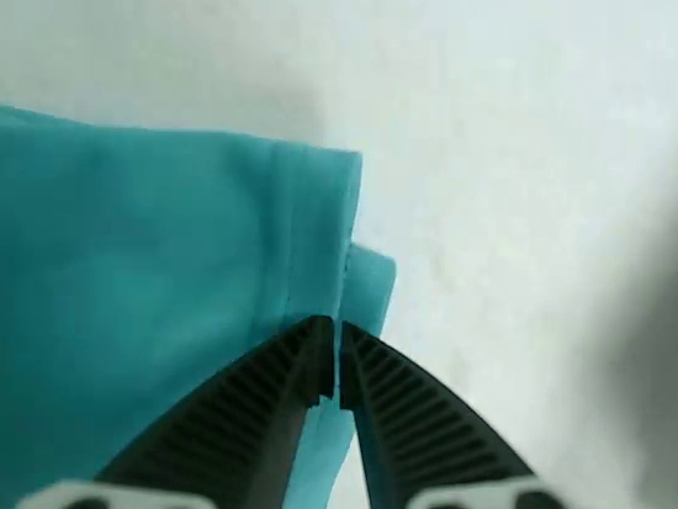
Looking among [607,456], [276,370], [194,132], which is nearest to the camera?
[276,370]

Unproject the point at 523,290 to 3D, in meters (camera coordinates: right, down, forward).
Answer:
(0.052, 0.010, 0.156)

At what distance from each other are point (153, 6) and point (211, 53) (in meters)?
0.019

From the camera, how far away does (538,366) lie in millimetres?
159

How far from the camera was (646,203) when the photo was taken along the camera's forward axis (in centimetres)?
14.9

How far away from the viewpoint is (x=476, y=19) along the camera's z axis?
144 millimetres

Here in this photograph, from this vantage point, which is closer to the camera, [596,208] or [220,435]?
[220,435]

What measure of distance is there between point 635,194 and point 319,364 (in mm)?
97

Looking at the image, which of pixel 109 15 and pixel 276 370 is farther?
pixel 109 15

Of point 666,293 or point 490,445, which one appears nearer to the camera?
point 490,445

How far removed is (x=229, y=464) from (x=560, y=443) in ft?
0.377

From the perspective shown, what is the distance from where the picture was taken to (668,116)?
14.4 centimetres

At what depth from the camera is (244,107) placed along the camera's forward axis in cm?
15.1

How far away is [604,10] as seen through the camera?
141 millimetres

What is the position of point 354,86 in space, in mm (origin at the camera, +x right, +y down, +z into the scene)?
(4, -45, 149)

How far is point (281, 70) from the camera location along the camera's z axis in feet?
0.489

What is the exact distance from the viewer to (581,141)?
0.483 ft

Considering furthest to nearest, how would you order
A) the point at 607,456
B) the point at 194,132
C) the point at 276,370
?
1. the point at 607,456
2. the point at 194,132
3. the point at 276,370

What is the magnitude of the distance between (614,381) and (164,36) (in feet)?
0.517

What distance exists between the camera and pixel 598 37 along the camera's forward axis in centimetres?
14.2

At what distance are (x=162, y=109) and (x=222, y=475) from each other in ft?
0.340

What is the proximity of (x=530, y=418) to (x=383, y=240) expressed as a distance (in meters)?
0.069

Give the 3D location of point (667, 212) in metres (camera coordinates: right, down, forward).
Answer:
(0.090, -0.011, 0.149)
